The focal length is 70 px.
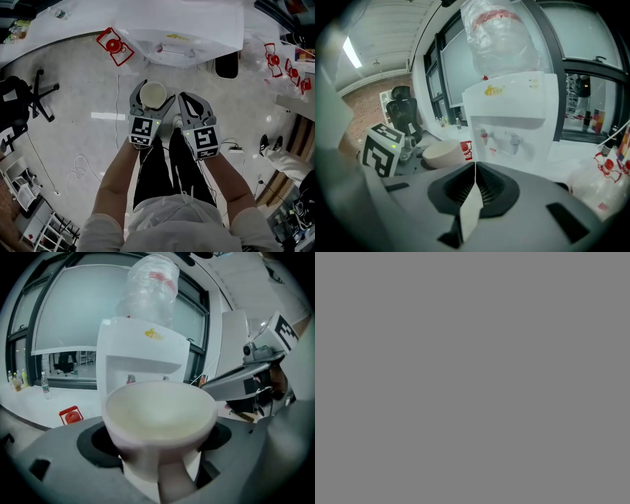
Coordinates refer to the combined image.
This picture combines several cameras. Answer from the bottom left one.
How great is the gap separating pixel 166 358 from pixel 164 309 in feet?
0.70

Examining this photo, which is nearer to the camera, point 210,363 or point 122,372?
point 122,372

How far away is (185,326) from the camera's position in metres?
0.94

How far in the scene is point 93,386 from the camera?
0.60 meters

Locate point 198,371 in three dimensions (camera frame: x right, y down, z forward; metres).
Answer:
(0.765, -0.119, 1.282)

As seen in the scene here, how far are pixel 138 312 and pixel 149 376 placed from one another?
0.23 m

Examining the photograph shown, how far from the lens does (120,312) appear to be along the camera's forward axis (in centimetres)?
21.0

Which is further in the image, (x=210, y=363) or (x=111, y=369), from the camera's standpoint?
(x=210, y=363)

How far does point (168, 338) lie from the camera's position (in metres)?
0.20

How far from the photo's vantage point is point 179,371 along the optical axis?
0.27 m

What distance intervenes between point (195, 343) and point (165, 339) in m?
1.19

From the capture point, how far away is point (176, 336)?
0.21 metres

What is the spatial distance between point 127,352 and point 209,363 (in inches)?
53.60

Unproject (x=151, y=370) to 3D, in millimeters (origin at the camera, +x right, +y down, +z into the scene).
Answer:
(-19, -21, 226)

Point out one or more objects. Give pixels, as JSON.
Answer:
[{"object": "white water dispenser", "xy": [143, 358]}, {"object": "cup", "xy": [160, 415]}]

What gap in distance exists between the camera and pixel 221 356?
3.033 feet

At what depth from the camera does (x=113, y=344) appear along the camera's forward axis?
0.495 ft

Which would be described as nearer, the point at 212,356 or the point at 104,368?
the point at 104,368
